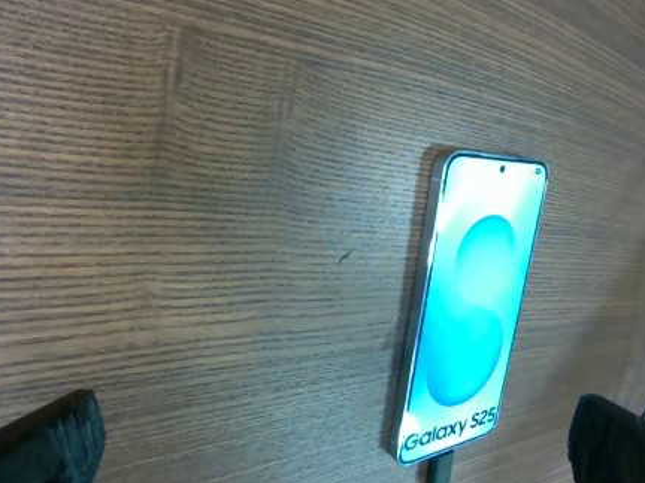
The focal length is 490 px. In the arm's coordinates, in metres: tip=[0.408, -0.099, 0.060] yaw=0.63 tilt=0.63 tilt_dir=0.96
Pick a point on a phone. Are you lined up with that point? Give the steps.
Phone: pixel (487, 187)
Spot straight below the gripper: (208, 299)
Error right in the picture ≈ 0.121 m
Error up in the picture ≈ 0.028 m
Picture right, in the arm's axes = (cos(yaw), sin(yaw)) = (cos(0.63), sin(0.63)) = (0.808, 0.589)
Picture up, in the arm's axes = (-sin(yaw), cos(yaw)) = (-0.589, 0.808)
Move = error right × picture right + error up × picture up = 0.121 × (0.808, 0.589) + 0.028 × (-0.589, 0.808) = (0.081, 0.094) m
Goal = tip + move = (0.408, -0.099) + (0.081, 0.094) = (0.489, -0.005) m
Distance to move = √(0.081² + 0.094²) = 0.124 m
Lined up (within 0.02 m)? 0.124 ≥ 0.02, so no
